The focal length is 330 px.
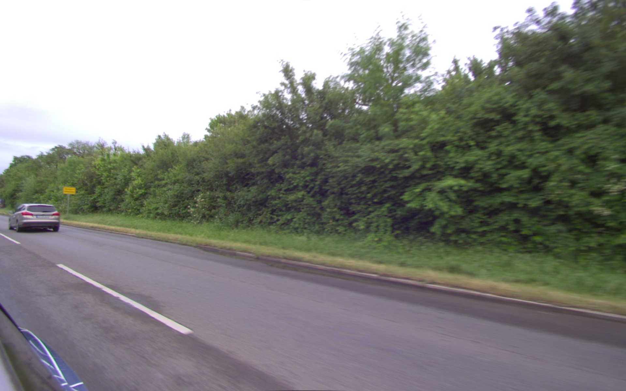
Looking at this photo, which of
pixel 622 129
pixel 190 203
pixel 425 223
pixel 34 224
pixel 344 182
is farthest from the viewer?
pixel 190 203

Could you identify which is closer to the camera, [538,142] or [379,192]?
[538,142]

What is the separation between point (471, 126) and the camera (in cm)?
968

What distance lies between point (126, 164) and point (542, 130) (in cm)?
3136

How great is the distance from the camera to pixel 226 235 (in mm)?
15620

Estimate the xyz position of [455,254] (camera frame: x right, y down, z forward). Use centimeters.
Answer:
(425, 168, 936)

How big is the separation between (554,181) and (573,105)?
2227 mm

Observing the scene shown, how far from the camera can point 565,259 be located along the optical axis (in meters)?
8.04

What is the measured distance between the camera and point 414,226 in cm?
1106

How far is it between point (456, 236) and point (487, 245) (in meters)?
0.84

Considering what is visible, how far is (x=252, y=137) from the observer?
1607 centimetres

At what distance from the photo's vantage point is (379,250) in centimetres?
963

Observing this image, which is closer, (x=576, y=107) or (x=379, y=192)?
(x=576, y=107)

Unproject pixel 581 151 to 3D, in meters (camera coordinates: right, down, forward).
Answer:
(6.53, -1.00, 7.76)

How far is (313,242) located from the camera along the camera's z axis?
11.9m

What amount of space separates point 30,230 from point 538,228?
69.6 ft

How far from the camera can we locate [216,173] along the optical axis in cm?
1900

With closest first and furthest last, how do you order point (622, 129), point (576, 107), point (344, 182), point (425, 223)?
point (622, 129)
point (576, 107)
point (425, 223)
point (344, 182)

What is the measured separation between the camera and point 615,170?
24.1ft

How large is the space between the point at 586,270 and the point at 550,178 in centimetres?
234

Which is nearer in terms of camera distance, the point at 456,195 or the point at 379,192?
the point at 456,195

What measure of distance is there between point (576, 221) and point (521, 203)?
1.26 m

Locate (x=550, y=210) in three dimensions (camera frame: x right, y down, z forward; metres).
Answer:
(6.31, 0.42, 8.45)
